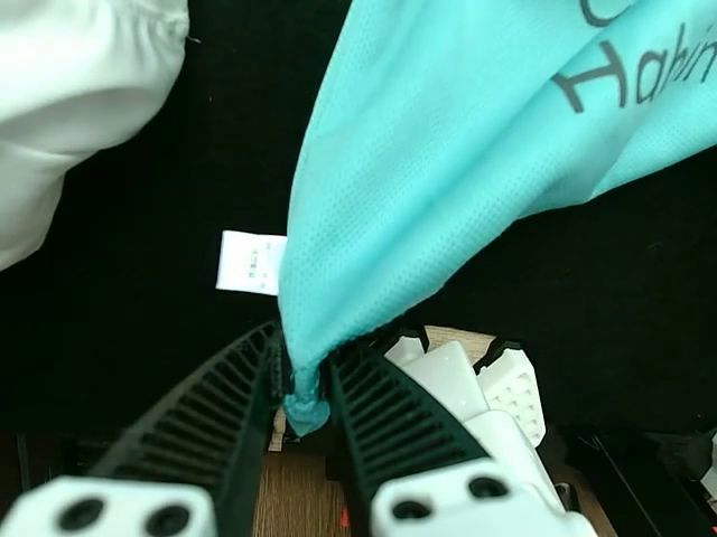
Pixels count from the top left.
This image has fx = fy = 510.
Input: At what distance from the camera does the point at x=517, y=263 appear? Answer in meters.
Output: The point at x=517, y=263 sits about 0.233 m away.
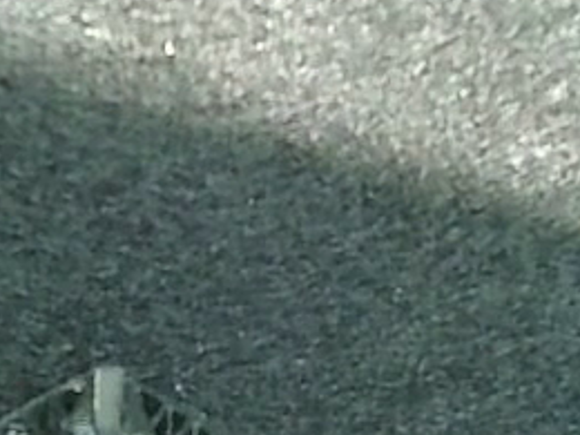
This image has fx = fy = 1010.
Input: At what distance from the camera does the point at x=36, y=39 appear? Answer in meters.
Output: The point at x=36, y=39 sits about 0.136 m away.
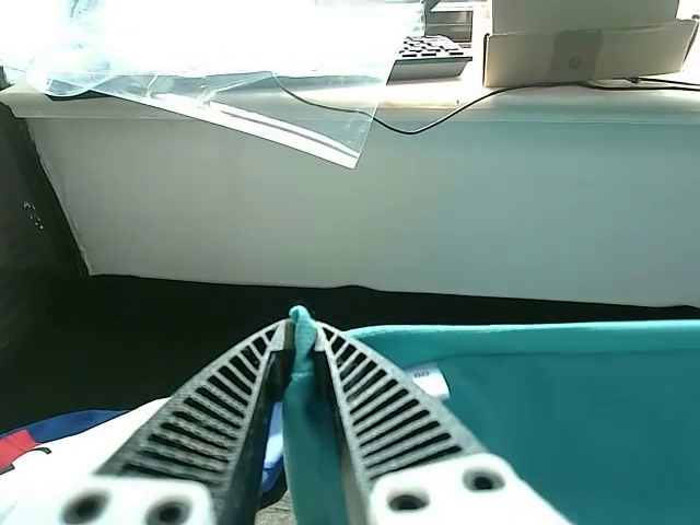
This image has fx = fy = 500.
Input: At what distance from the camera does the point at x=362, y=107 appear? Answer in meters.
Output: The point at x=362, y=107 sits about 0.522 m away.
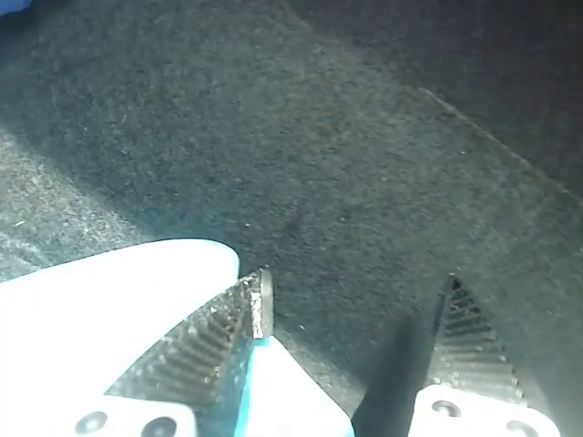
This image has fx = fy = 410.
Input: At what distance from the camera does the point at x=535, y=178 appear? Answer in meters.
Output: The point at x=535, y=178 sits about 0.156 m away.
